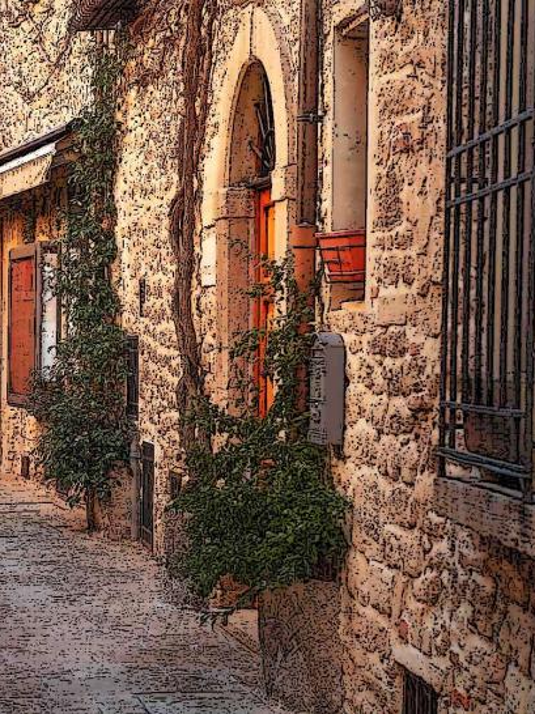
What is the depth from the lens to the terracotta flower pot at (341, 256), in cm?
565.6
